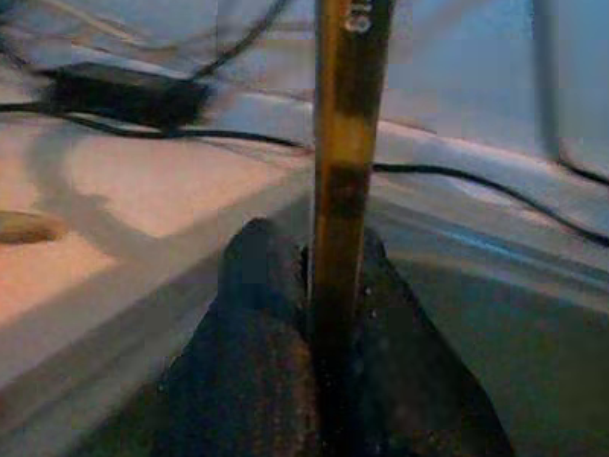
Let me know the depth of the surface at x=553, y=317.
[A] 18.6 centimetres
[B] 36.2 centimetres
B
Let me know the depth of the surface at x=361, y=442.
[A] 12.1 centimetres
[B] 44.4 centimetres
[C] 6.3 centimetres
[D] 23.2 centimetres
C
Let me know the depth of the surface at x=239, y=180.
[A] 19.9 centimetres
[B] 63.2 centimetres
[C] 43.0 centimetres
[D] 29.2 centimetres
C
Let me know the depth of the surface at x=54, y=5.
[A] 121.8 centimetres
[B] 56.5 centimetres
B
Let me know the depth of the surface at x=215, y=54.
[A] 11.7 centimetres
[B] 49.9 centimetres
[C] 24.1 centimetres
B
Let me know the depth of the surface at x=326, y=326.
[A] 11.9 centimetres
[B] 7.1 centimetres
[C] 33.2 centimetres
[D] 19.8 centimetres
B
